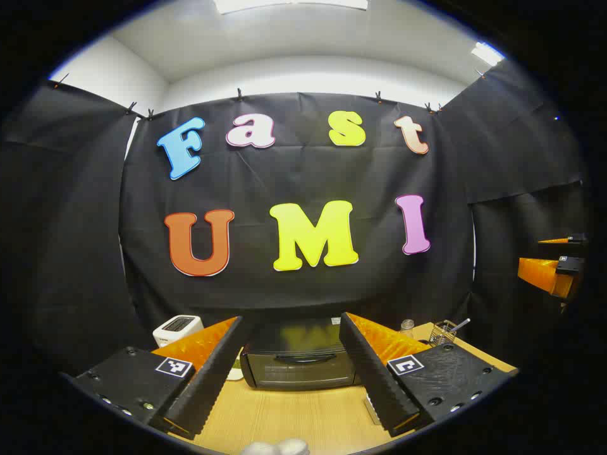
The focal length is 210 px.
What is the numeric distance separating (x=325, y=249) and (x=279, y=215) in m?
0.233

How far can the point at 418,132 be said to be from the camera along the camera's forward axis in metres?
0.848

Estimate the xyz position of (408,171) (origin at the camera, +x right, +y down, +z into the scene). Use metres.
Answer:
(0.496, -0.300, 0.828)

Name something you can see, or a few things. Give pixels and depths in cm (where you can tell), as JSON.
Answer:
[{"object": "wooden table", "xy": [295, 417]}, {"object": "dark electric oven", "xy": [299, 363], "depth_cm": 34.1}, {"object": "white toaster", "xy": [177, 328], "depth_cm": 48.0}]

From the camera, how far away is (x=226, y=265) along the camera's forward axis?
71.0 centimetres

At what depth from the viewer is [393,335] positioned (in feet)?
0.320

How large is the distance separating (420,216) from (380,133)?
0.492 metres

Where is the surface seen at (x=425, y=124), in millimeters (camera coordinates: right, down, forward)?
(709, -667, 854)

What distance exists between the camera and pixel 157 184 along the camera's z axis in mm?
683

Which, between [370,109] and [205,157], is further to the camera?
[370,109]

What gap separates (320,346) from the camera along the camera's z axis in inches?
15.32

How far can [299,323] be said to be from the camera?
1.721 ft

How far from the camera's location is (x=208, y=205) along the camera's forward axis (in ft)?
2.401

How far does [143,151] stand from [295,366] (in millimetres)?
1133

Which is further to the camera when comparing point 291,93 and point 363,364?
point 291,93

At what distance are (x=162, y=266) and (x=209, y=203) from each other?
0.353 metres

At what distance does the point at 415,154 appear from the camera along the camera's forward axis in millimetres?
839

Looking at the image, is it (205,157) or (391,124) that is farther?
(391,124)
